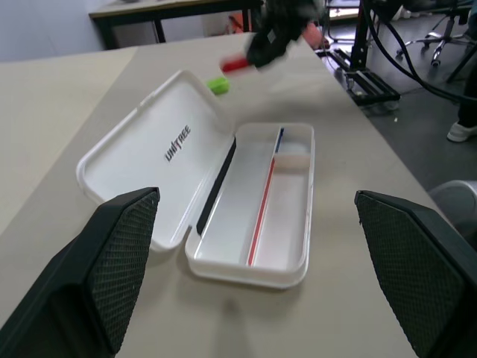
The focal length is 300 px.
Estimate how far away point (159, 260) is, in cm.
21.9
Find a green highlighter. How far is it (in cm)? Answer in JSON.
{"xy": [219, 86], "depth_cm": 43.1}
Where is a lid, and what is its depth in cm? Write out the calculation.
Pixel: (171, 145)
Edge pixels: (122, 120), (209, 192)
Apparent size = sqrt((209 - 122)^2 + (192 - 120)^2) = 113 px
Real size ≈ 9.2 cm
Distance from the camera = focal length * real size / apparent size = 300 * 9.2 / 113 = 24.4 cm
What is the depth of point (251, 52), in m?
0.345
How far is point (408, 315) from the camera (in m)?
0.072
